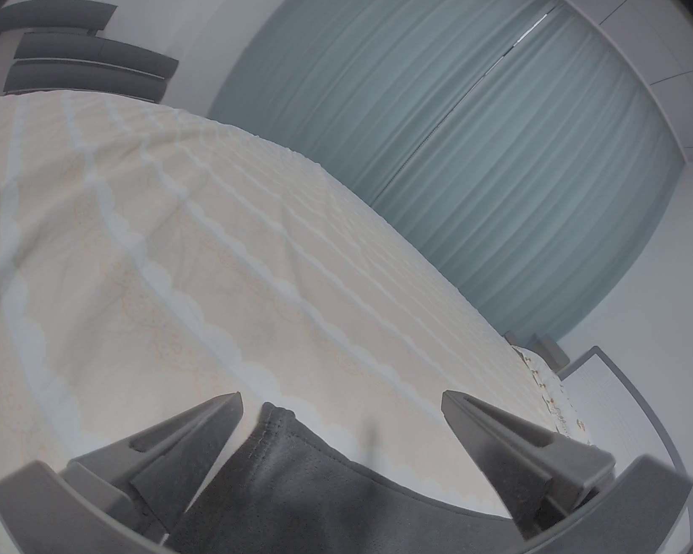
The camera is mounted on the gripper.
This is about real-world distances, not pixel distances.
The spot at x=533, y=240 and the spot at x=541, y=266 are 183 millimetres apart.
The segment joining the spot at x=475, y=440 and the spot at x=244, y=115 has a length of 2040 millimetres.
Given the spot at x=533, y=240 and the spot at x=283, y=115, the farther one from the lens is the spot at x=283, y=115.
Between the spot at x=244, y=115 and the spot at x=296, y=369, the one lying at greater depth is the spot at x=244, y=115.
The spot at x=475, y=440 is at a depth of 59 millimetres.
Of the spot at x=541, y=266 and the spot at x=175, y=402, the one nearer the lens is the spot at x=175, y=402.
